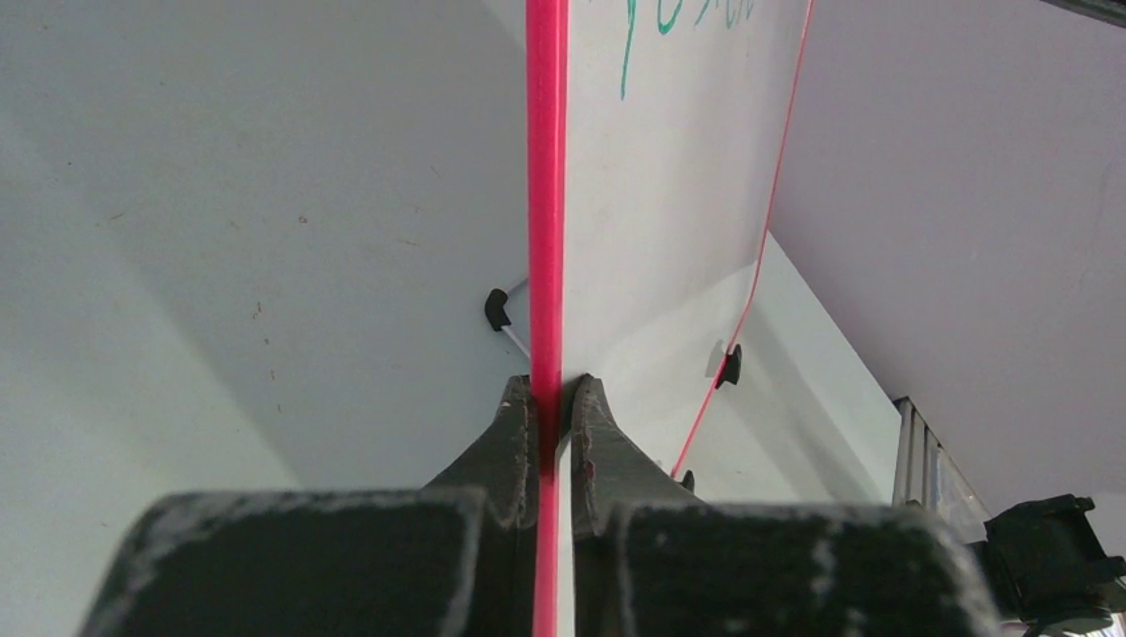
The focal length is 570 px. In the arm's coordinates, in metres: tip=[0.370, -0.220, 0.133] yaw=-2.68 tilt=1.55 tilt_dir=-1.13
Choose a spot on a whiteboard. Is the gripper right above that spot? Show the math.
Whiteboard: pixel (681, 67)
Where the gripper would land: (560, 392)
Gap right in the picture ≈ -0.005 m, ignoring height (the point only appears right of the landing spot because of the viewpoint)
Gap up in the picture ≈ 0.074 m
Picture right, in the arm's axes = (cos(yaw), sin(yaw)) = (cos(-2.68), sin(-2.68)) = (-0.895, -0.445)
Picture up, in the arm's axes = (-sin(yaw), cos(yaw)) = (0.445, -0.895)
Move = gap right × picture right + gap up × picture up = -0.005 × (-0.895, -0.445) + 0.074 × (0.445, -0.895) = (0.037, -0.064) m
Goal = tip + move = (0.370, -0.220) + (0.037, -0.064) = (0.407, -0.284) m
Length of the move = √(0.037² + (-0.064)²) = 0.074 m
Lined up (within 0.02 m)? 0.074 ≥ 0.02, so no
